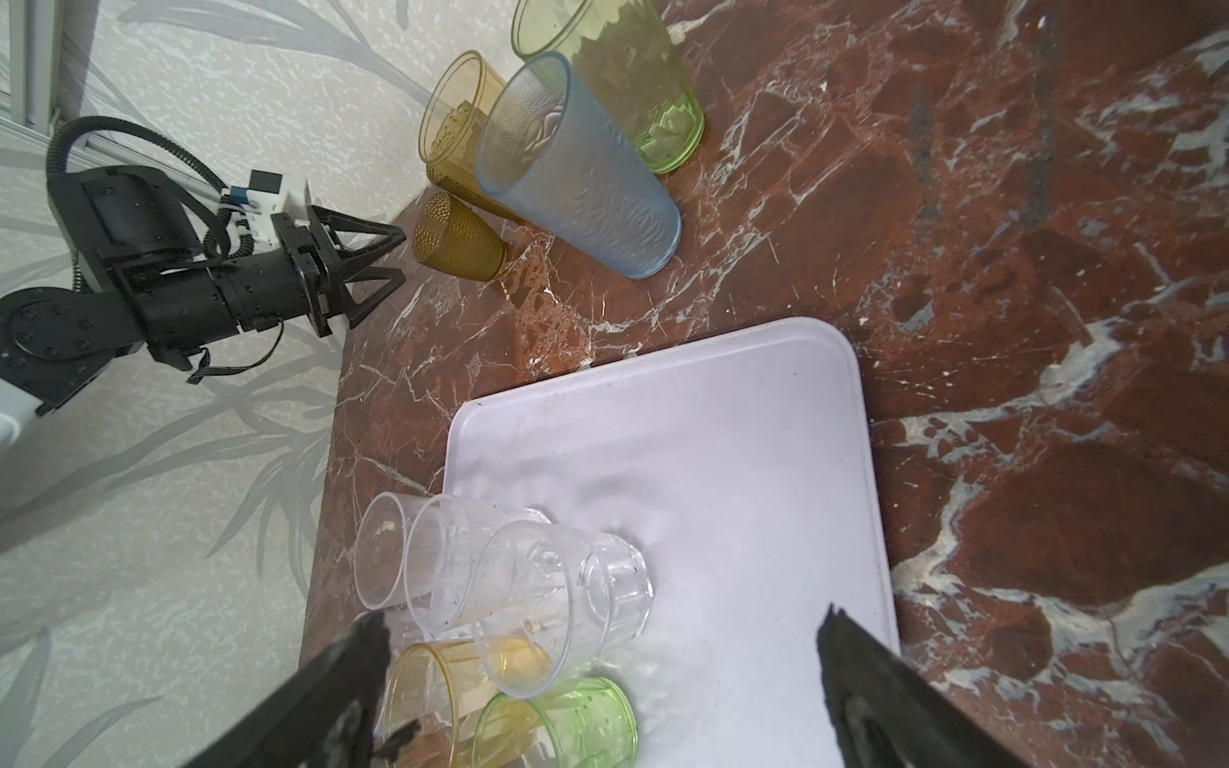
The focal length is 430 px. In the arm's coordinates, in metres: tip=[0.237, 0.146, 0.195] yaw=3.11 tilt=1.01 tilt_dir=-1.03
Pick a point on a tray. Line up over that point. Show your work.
Tray: at (698, 449)
Where the gripper would land: (822, 577)
Error right in the picture ≈ -0.065 m
Error up in the picture ≈ 0.072 m
Picture right, in the arm's axes = (cos(yaw), sin(yaw)) = (cos(3.11), sin(3.11)) = (-1.000, 0.032)
Picture up, in the arm's axes = (-sin(yaw), cos(yaw)) = (-0.032, -1.000)
Move = error right · picture right + error up · picture up = -0.065 · (-1.000, 0.032) + 0.072 · (-0.032, -1.000) = (0.063, -0.074) m
Goal = tip + move = (0.237, 0.146) + (0.063, -0.074) = (0.300, 0.072) m
Distance to move = √(0.063² + (-0.074)²) = 0.097 m
Lined up before moving (within 0.02 m)? 0.097 ≥ 0.02, so no
